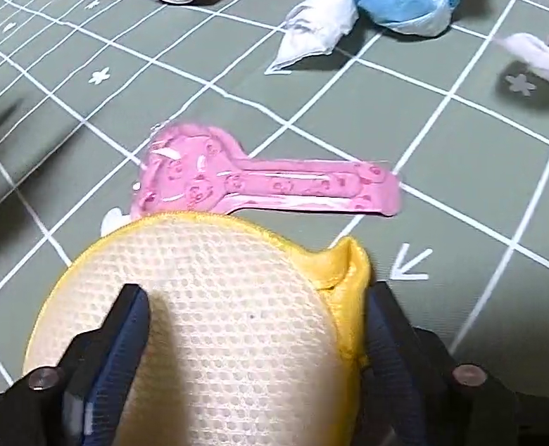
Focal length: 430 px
depth of the green grid tablecloth near (501, 155)
[mm] Roughly is fine. -> 143 millimetres
Distance from camera to the point at (357, 86): does it exceed 300 millimetres? -> no
Depth reading at the point at (154, 184) in mm? Roughly is fine. -> 164 millimetres
Compare the depth of the point at (81, 184) and the point at (364, 273); which is closer to the camera? -> the point at (364, 273)
Which is further off, the point at (164, 253) or the point at (310, 86)? -> the point at (310, 86)
I need the actual distance from the point at (154, 184) to the green grid tablecloth near (501, 155), not the on-screen one. [mm] Roughly is fine. -> 133 millimetres
distance from camera to the point at (212, 325) in mm? Roughly is fine. -> 109 millimetres
